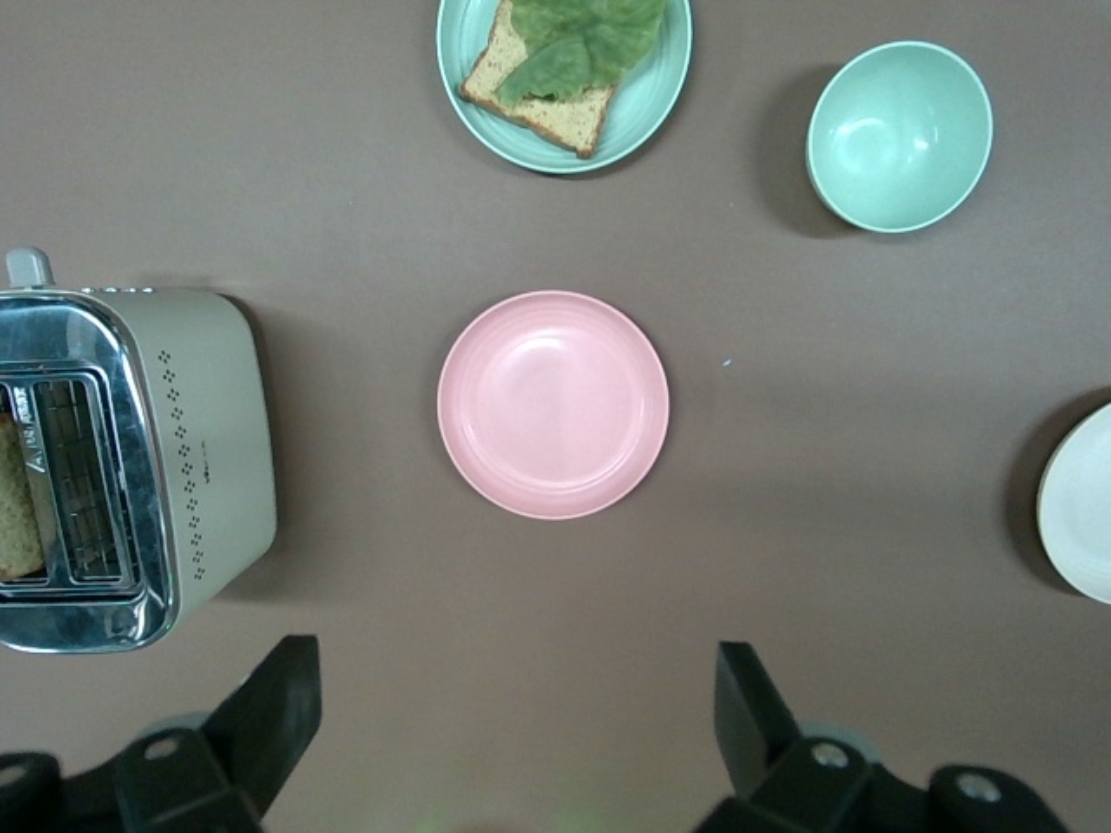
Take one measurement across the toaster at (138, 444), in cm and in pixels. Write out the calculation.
True size ≈ 25.6 cm
Edge pixels: (138, 288), (138, 648)
Size in pixels = 648 - 288 = 360 px
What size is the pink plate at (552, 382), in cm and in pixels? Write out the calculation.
True size ≈ 20.0 cm
Edge pixels: (438, 405), (667, 405)
Size in pixels = 667 - 438 = 229 px
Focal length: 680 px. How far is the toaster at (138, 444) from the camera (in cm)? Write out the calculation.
Depth = focal length · true size / size in pixels = 680 · 25.6 / 360 = 48.4 cm
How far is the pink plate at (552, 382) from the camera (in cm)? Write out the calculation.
Depth = focal length · true size / size in pixels = 680 · 20.0 / 229 = 59.4 cm
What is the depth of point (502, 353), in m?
0.593
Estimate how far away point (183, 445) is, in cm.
47.0
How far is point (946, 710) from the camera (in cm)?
64.0
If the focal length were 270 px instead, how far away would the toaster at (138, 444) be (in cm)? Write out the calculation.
Depth = focal length · true size / size in pixels = 270 · 25.6 / 360 = 19.2 cm
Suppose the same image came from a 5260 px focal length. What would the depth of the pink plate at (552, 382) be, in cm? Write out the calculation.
Depth = focal length · true size / size in pixels = 5260 · 20.0 / 229 = 459.4 cm
